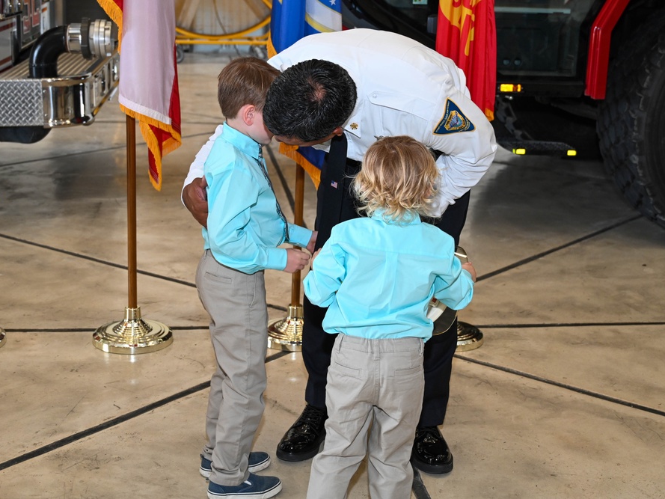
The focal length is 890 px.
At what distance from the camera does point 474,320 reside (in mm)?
3908

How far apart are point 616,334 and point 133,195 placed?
210 cm

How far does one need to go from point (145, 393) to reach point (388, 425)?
46.8 inches

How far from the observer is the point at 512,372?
3.42 metres

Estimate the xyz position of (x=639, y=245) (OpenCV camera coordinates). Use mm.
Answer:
(1709, -21, 4970)

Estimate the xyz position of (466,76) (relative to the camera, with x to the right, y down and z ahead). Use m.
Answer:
(0.49, -0.63, 3.27)

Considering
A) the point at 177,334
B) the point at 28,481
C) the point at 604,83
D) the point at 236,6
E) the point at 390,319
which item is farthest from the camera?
the point at 236,6

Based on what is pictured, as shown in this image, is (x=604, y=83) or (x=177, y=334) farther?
(x=604, y=83)

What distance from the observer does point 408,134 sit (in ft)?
8.13

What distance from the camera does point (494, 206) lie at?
18.6 feet

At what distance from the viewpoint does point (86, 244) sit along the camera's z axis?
4.64m

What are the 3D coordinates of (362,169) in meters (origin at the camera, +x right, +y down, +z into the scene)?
(0.07, -0.19, 2.10)

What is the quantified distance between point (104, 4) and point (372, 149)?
1547 millimetres

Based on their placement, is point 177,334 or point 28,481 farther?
point 177,334

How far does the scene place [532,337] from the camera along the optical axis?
12.3 feet

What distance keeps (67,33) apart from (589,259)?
9.74 feet

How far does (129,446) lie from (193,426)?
0.77 feet

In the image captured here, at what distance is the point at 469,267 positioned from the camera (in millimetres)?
2339

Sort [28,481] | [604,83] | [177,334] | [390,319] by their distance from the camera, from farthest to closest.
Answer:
1. [604,83]
2. [177,334]
3. [28,481]
4. [390,319]

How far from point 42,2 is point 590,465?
4.57 meters

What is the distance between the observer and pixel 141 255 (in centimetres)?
455

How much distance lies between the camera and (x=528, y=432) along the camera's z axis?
9.73ft
